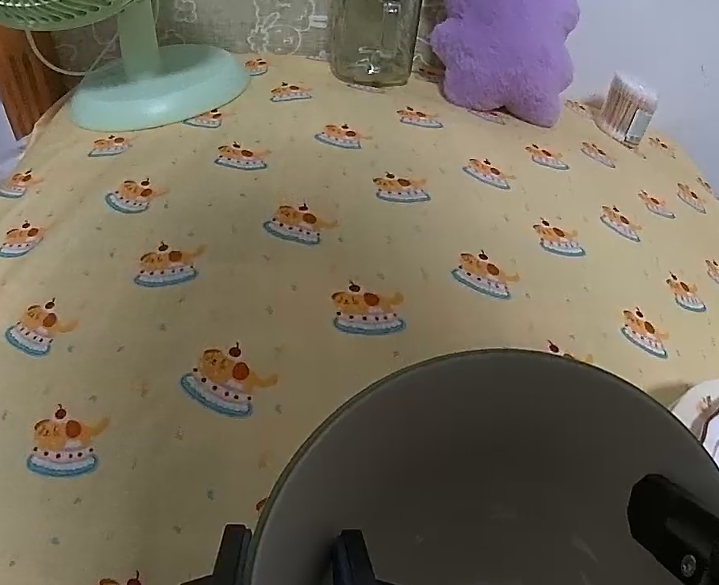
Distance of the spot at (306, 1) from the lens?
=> 0.466 metres
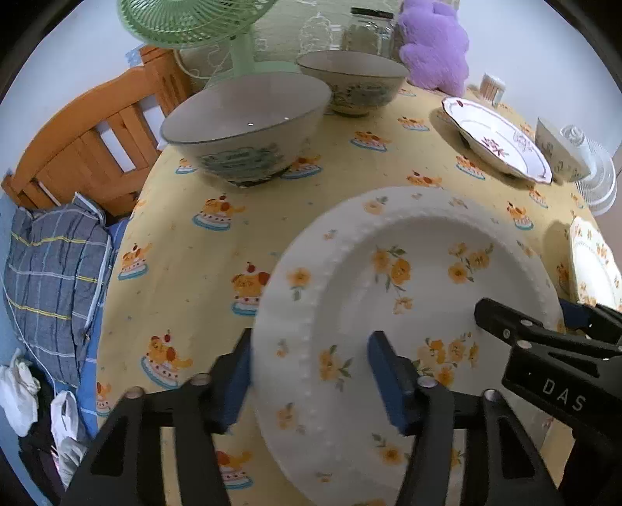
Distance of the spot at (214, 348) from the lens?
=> 0.129 metres
